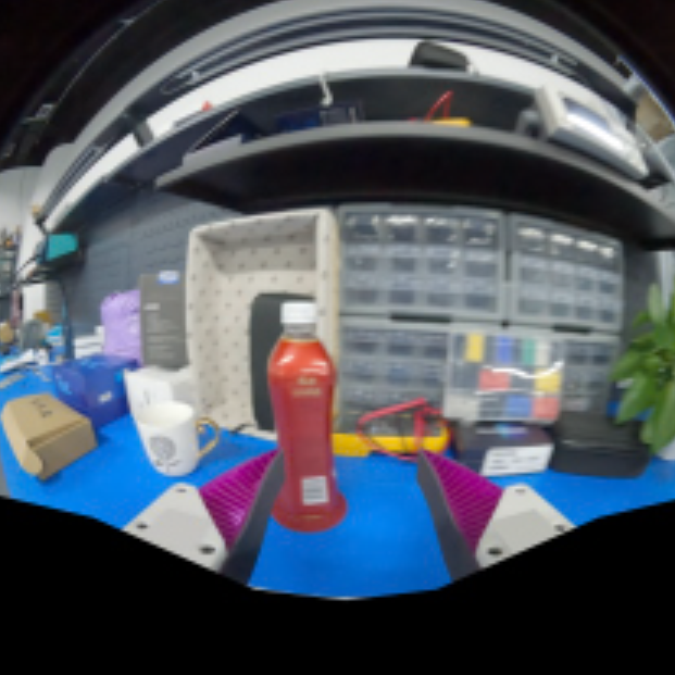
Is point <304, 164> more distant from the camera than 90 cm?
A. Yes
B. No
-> B
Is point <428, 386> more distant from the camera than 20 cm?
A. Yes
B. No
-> A
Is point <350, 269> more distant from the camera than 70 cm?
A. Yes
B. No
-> B
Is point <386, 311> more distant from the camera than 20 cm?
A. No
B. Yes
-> B
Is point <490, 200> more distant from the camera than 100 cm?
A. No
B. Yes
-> A
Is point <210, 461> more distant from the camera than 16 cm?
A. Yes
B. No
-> A
